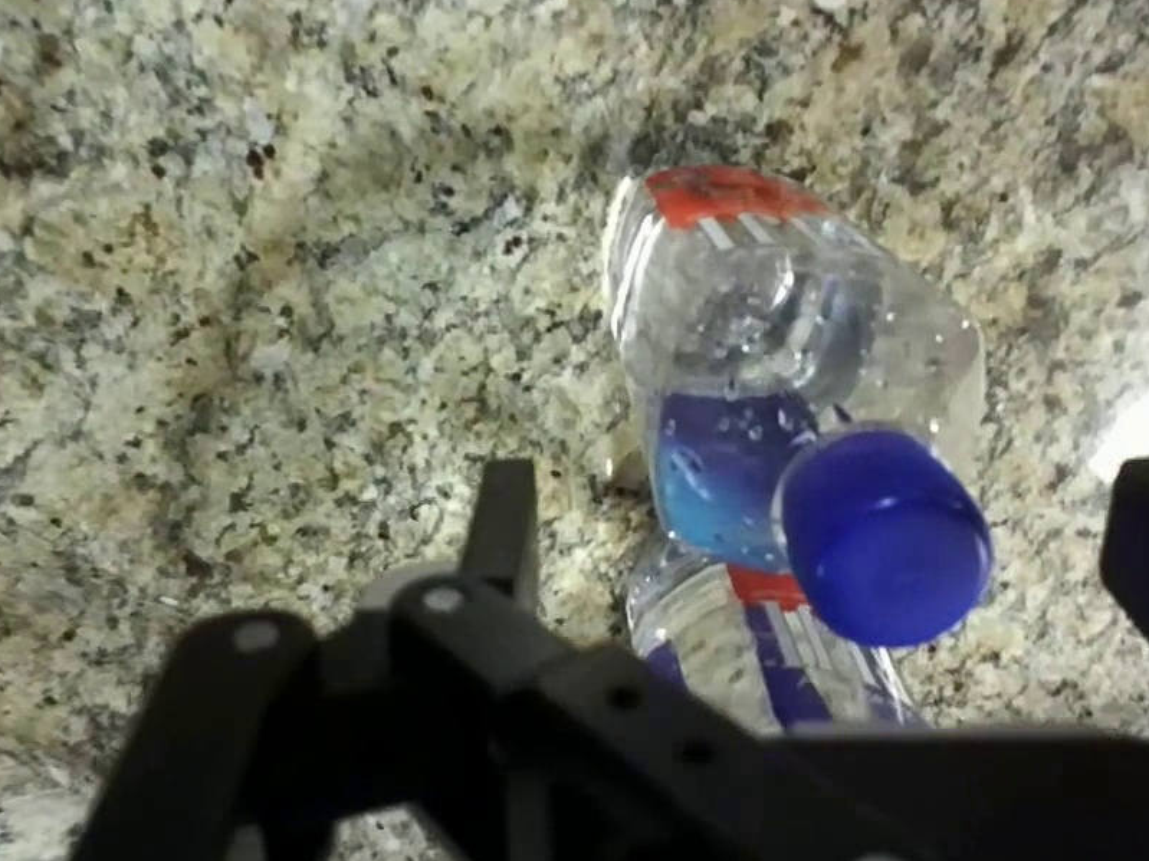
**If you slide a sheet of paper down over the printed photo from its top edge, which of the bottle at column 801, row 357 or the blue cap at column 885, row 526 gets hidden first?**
the bottle

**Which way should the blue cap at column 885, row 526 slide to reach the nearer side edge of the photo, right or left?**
right

